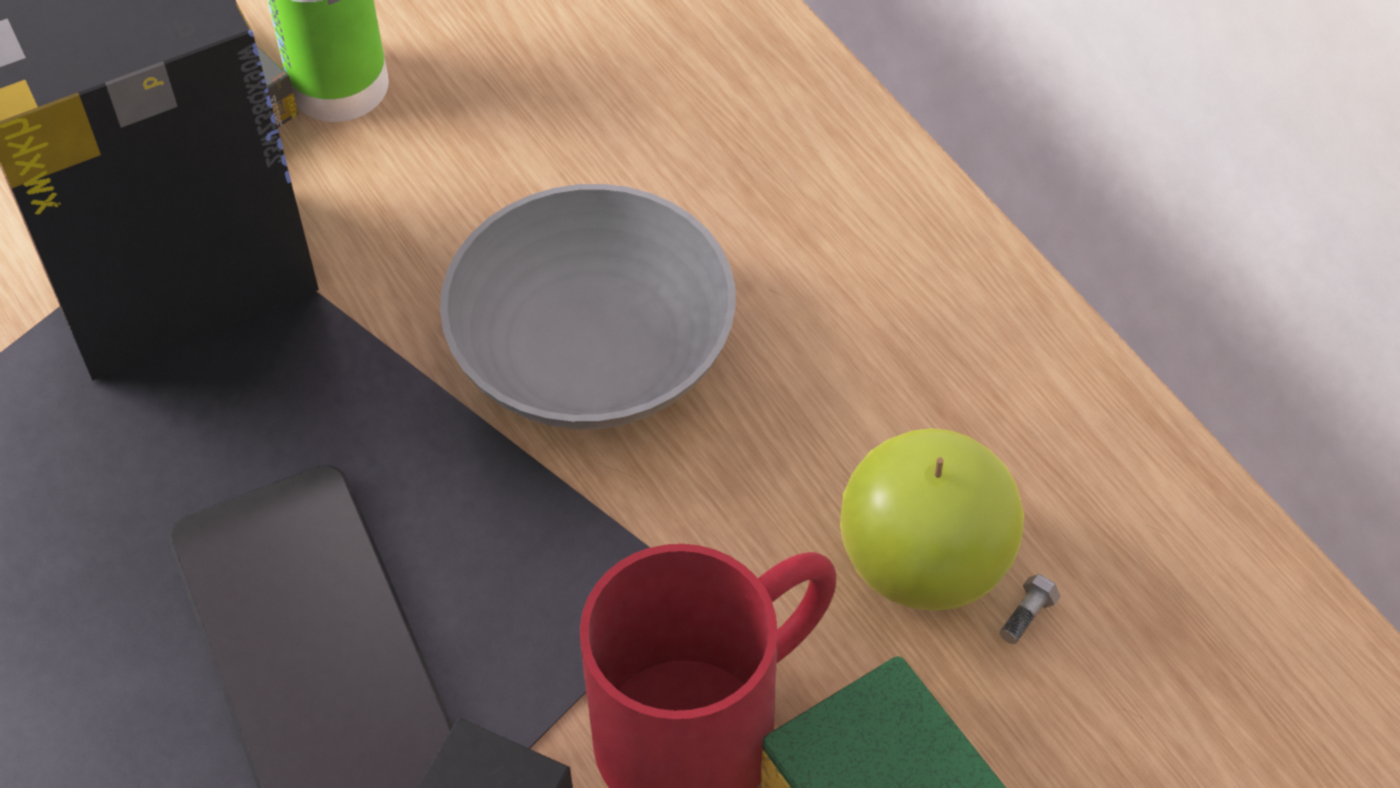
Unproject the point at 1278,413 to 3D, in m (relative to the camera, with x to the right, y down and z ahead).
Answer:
(0.279, 0.009, 1.073)

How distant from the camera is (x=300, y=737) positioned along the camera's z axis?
81.6 centimetres

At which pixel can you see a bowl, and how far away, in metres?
[588, 305], 0.932 metres

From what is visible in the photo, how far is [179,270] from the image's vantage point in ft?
2.92

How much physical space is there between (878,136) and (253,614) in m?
0.35

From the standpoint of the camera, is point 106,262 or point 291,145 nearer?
point 106,262

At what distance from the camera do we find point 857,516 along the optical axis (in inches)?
32.34

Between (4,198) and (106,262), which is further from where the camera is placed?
(4,198)

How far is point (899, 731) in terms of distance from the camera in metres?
0.78

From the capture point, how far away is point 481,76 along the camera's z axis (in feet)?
3.31

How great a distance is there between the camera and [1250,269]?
1.03 m

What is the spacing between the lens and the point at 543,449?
89.7cm

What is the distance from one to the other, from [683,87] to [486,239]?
14.0 centimetres

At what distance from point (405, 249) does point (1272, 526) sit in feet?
1.24

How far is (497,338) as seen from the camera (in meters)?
0.92

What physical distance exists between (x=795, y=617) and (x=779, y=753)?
2.37 inches

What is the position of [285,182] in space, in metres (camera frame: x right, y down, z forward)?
(-0.164, -0.084, 0.880)

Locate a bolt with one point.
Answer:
(1030, 606)

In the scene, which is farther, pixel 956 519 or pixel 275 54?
pixel 275 54
